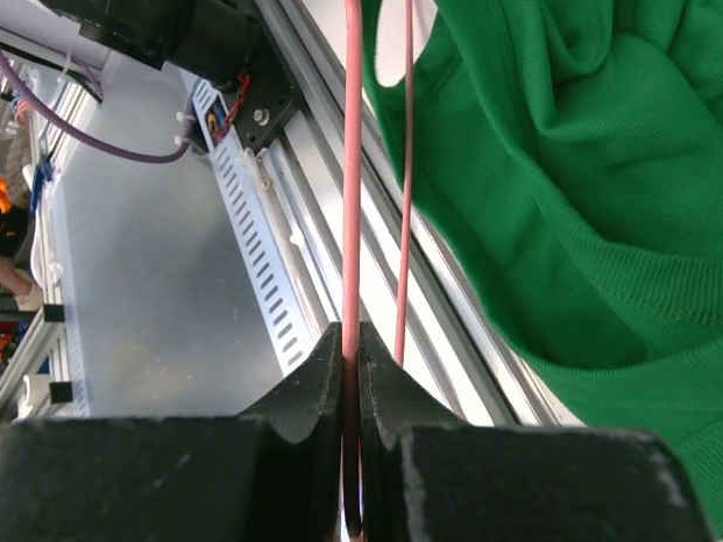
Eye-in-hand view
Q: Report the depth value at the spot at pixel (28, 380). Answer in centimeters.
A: The distance between the lens and the spot at pixel (28, 380) is 65.8 centimeters.
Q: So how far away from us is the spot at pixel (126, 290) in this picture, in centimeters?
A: Relative to the camera, the spot at pixel (126, 290) sits at a depth of 51.9 centimeters.
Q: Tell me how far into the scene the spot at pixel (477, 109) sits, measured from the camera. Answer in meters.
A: The spot at pixel (477, 109) appears at a camera distance of 0.239 meters.
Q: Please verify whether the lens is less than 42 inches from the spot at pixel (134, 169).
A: Yes.
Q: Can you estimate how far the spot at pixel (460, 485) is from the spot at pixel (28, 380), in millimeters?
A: Measured point to point, the spot at pixel (28, 380) and the spot at pixel (460, 485) are 809 millimeters apart.
